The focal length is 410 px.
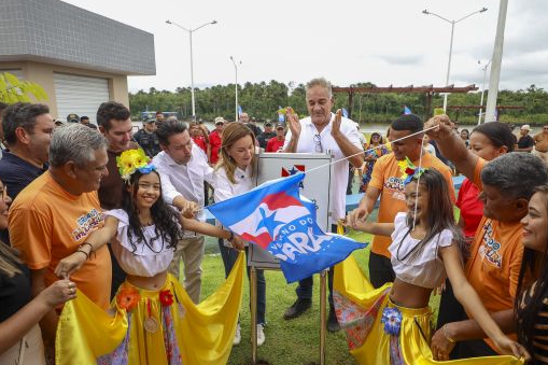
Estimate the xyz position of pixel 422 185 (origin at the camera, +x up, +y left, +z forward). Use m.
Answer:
(-0.03, -0.95, 2.62)

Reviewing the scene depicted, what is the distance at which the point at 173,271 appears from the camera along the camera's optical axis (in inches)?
159

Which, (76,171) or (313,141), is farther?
(313,141)

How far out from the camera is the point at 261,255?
3.57 meters

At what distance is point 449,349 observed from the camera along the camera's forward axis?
93.3 inches

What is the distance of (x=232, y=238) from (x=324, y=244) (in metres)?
0.81

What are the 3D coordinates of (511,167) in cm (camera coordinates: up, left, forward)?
(7, -126, 219)

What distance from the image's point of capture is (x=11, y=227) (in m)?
2.31

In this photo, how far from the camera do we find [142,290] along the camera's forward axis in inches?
115

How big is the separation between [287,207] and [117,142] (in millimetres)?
1966

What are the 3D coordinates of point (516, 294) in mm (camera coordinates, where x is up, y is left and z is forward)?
(-570, -1227, 2031)

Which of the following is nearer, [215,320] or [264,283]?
[215,320]

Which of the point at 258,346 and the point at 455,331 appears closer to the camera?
the point at 455,331

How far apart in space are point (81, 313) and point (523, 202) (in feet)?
8.44

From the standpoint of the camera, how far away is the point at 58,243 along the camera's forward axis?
95.1 inches

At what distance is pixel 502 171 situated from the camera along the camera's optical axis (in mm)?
2196

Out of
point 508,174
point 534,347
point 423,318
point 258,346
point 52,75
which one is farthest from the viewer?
point 52,75

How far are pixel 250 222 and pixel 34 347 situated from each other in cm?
157

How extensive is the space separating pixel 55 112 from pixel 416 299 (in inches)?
714

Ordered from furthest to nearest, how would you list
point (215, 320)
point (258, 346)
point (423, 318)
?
point (258, 346) > point (215, 320) > point (423, 318)

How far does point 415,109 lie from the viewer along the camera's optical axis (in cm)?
4794

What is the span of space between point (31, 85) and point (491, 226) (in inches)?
238

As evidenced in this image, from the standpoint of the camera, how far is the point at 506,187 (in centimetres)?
221
